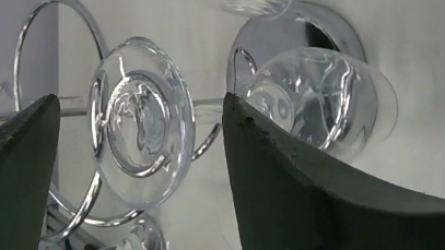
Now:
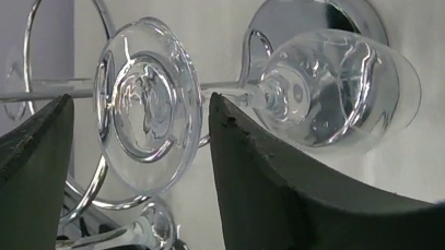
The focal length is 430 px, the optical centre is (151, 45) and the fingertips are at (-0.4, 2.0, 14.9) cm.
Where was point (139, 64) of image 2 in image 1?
[133, 83]
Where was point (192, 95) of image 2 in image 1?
[186, 111]
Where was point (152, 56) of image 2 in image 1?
[145, 74]
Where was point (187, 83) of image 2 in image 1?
[180, 99]
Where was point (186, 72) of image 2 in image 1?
[179, 89]
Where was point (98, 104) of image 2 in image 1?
[93, 121]
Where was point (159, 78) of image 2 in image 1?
[152, 95]
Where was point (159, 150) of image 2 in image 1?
[152, 165]
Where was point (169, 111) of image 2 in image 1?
[162, 127]
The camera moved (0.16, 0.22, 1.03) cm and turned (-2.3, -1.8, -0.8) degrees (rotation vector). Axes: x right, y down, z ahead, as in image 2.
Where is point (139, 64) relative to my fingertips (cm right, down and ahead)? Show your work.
Same point in image 1: (133, 83)
Lens distortion: small
Without the rotation = (133, 83) rotated by (2.3, 1.8, 0.8) degrees = (146, 65)
Shift in x = 146 - 139 = 7 px, too small to triangulate
Estimated depth ≈ 17.6 cm
Right of the camera = (x - centre x) × depth / focal length = (139 - 151) × 17.6 / 430 = -0.5 cm
Down from the camera = (y - centre y) × depth / focal length = (64 - 45) × 17.6 / 430 = 0.8 cm
Offset = (right, down, depth) - fingertips = (-0.5, 0.8, 17.6) - (-0.4, 2.0, 14.9) = (-0.1, -1.2, 2.7) cm
Between the fingers? no
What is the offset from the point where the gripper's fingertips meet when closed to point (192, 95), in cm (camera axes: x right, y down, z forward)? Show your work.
Same point in image 1: (186, 111)
Lens distortion: small
Without the rotation = (186, 111) rotated by (2.3, 1.8, 0.8) degrees = (199, 94)
Shift in x = 199 - 192 = 7 px, too small to triangulate
Estimated depth ≈ 15.5 cm
Right of the camera = (x - centre x) × depth / focal length = (192 - 151) × 15.5 / 430 = 1.5 cm
Down from the camera = (y - centre y) × depth / focal length = (95 - 45) × 15.5 / 430 = 1.8 cm
Offset = (right, down, depth) - fingertips = (1.5, 1.8, 15.5) - (-0.4, 2.0, 14.9) = (1.9, -0.2, 0.6) cm
Between the fingers? maybe
